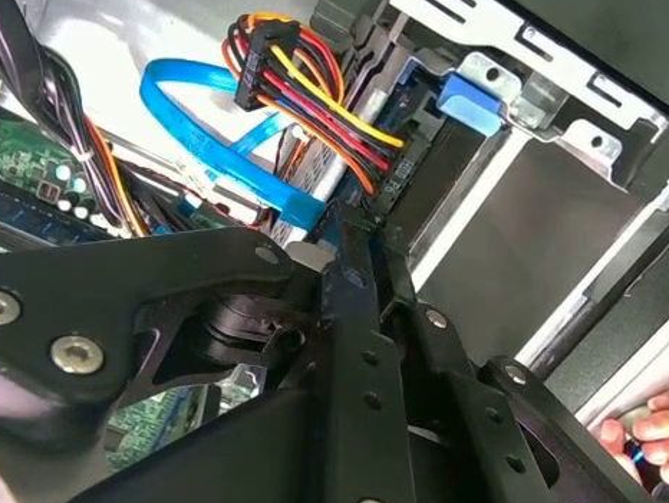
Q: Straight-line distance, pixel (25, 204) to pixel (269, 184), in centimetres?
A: 20.3cm
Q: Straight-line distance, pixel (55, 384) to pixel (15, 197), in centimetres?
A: 27.4cm
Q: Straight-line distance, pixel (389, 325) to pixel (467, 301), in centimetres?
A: 14.9cm
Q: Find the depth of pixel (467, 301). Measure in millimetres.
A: I'd say 268mm.
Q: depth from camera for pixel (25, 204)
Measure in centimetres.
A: 29.8cm or so.
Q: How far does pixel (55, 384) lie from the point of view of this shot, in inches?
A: Roughly 2.5in from the viewpoint.
